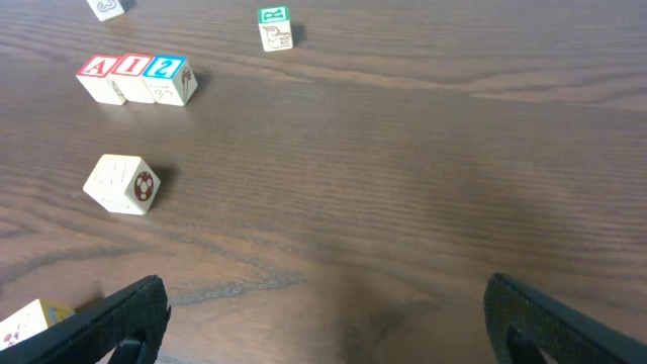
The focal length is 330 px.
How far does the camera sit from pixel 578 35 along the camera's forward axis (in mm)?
322

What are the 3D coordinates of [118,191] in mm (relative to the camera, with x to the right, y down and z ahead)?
(-130, 7, 210)

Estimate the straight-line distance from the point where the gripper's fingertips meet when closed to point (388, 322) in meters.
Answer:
0.11

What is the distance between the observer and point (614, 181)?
0.749ft

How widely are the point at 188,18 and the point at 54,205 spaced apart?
0.814ft

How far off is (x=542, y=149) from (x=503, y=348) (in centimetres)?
21.4

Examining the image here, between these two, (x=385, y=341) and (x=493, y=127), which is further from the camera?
(x=493, y=127)

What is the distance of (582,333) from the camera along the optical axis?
62mm

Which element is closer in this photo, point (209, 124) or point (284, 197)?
point (284, 197)

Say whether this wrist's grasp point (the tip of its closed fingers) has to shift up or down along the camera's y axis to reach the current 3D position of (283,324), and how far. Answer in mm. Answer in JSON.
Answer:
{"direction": "down", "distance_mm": 48}

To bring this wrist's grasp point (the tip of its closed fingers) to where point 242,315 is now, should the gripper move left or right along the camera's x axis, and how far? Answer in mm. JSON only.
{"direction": "left", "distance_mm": 46}

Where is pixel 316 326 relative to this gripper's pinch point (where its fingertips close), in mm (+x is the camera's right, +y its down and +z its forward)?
(-2, 48, 92)

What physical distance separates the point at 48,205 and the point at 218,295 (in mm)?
156

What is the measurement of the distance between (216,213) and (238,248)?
0.104 ft

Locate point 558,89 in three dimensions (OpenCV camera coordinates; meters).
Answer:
(0.206, -0.079, 0.282)

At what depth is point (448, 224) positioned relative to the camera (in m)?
0.22

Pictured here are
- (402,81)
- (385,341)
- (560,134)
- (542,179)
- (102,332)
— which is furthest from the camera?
(402,81)

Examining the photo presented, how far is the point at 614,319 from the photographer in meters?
0.18

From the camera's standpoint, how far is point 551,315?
0.226 ft

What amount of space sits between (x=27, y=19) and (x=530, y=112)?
1.820ft

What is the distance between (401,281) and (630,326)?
0.12m

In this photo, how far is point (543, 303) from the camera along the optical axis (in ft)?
0.24

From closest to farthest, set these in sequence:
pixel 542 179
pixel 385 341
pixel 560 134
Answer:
pixel 385 341 < pixel 542 179 < pixel 560 134

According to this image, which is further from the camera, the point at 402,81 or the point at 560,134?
the point at 402,81

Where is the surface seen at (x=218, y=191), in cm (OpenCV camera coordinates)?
(-7.5, 0.8, 24.1)

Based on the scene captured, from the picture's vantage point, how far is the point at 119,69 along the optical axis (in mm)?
280

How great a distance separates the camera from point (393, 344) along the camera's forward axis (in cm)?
17.9
